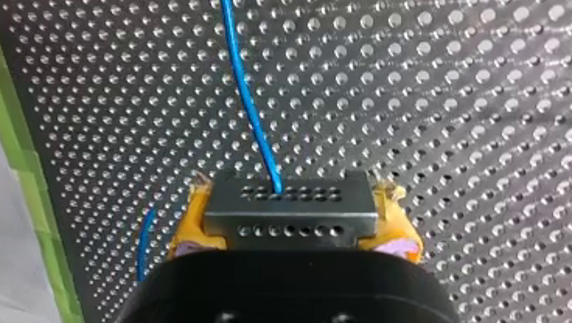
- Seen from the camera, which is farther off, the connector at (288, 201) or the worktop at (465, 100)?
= worktop
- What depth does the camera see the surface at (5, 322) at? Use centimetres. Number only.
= 72
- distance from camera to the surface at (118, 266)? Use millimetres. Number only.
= 550
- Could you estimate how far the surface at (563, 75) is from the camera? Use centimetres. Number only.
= 31
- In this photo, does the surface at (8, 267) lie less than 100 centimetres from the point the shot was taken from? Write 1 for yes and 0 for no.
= 1
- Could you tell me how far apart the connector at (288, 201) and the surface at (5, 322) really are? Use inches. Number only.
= 31
